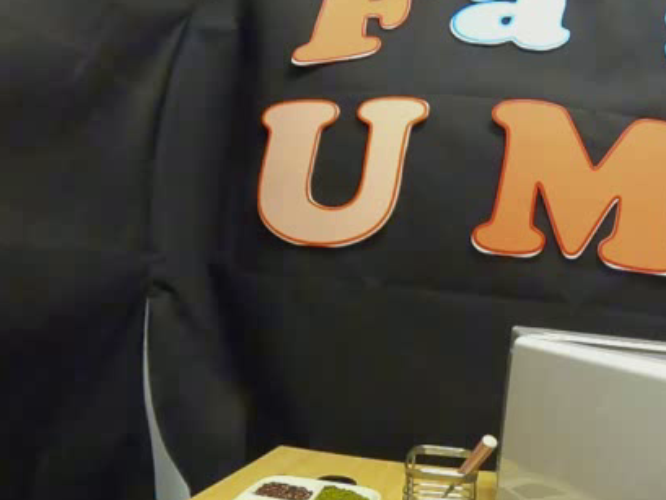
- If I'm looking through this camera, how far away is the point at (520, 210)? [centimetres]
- 83.9 centimetres
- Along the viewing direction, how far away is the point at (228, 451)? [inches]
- 37.8 inches
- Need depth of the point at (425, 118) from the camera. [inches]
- 36.0 inches
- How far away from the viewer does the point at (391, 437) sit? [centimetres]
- 85.8 centimetres
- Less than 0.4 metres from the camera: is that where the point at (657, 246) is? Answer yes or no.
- no
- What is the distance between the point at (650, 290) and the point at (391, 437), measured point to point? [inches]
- 21.5 inches
